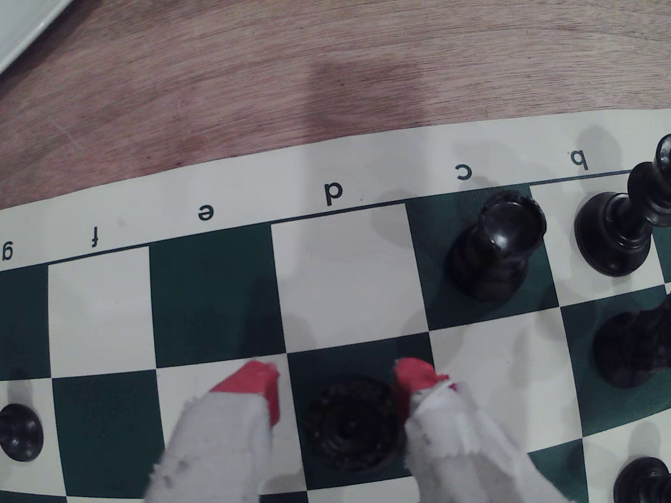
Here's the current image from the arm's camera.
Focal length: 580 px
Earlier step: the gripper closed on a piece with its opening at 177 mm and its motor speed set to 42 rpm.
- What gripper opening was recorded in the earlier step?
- 177 mm
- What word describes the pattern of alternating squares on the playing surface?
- Checkered
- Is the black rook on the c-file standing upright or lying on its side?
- The rook is standing upright.
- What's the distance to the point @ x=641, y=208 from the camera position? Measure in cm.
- 11.8 cm.
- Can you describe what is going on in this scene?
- A gripper with red-tipped fingers is positioned around a dark chess piece on a green and white board. Several other black pieces stand nearby, and the board rests on a wooden surface. The edge of a pale object shows in the top left corner.
